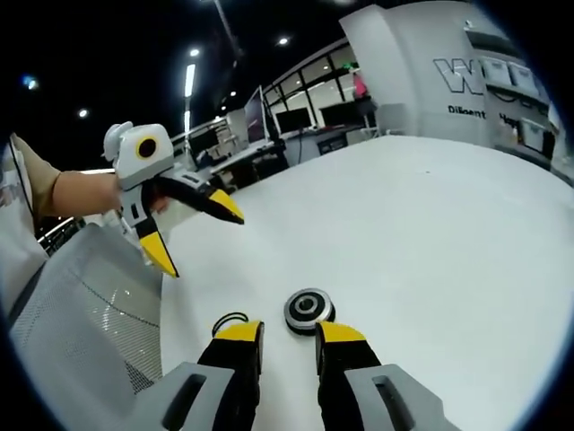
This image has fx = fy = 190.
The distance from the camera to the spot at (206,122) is 3.83 m.
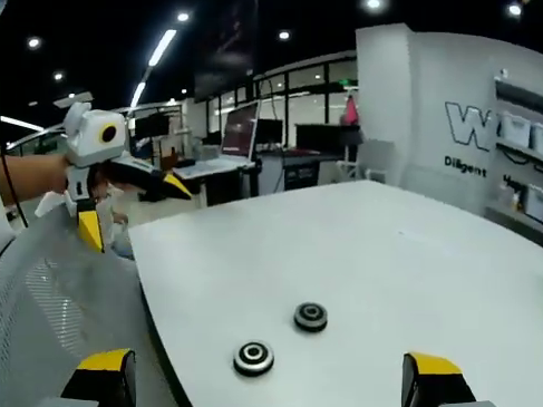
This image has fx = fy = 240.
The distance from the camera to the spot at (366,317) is 0.28 m.
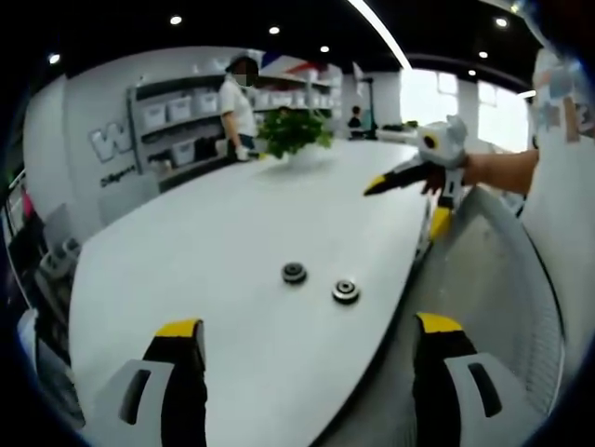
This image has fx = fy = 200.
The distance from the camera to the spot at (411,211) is 0.50 m.
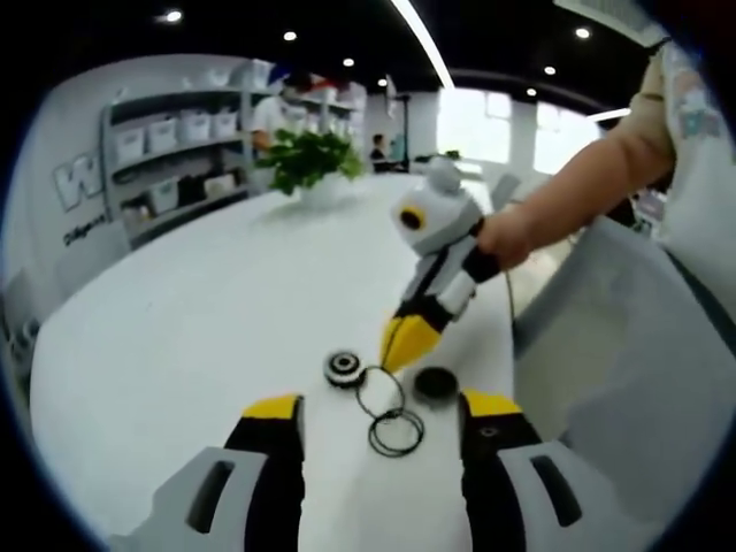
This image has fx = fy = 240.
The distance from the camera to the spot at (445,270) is 0.20 m.
